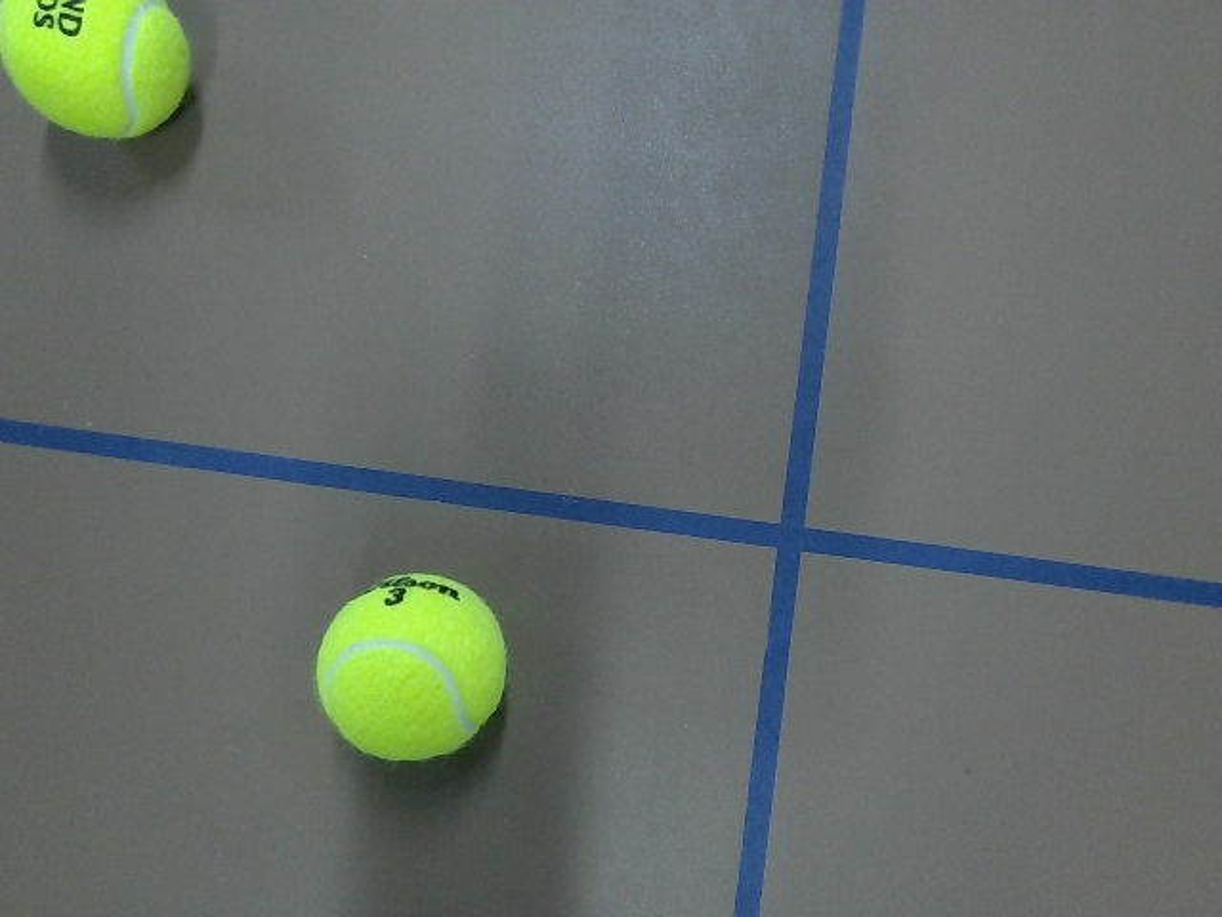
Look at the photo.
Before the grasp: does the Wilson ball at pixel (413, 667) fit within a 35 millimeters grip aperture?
No.
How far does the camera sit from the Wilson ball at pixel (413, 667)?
303 millimeters.
